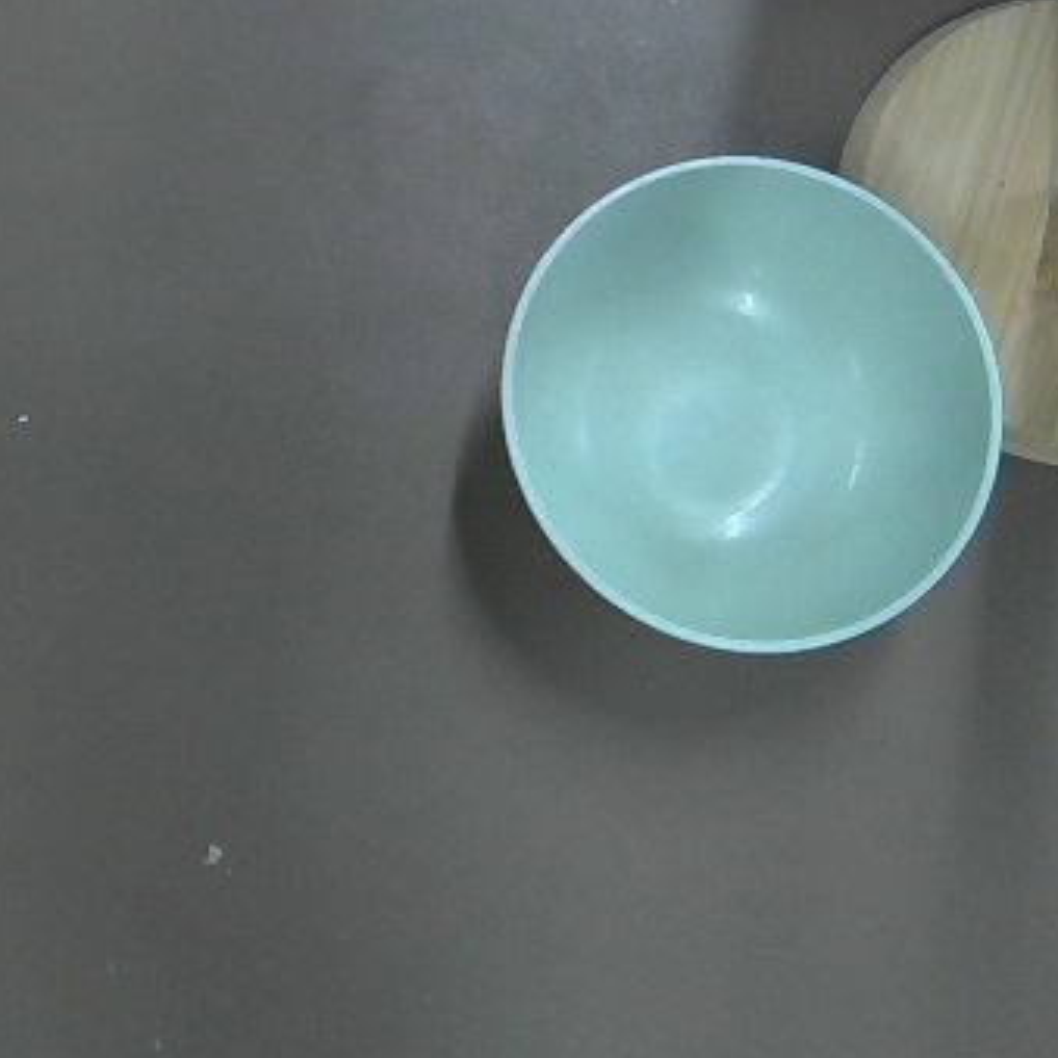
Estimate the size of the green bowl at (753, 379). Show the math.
Real size ≈ 13.4 cm
Opposite edges: (504, 404), (1000, 404)
Size in the image = 1000 - 504 = 496 px
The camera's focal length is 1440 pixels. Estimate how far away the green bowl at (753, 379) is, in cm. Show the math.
Depth = focal length * real size / size in the image = 1440 * 13.4 / 496 = 38.9 cm
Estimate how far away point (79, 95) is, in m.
0.455
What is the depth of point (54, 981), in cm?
40.3
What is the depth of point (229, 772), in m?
0.416
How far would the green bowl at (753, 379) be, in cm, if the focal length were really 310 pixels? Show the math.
Depth = focal length * real size / size in the image = 310 * 13.4 / 496 = 8.4 cm
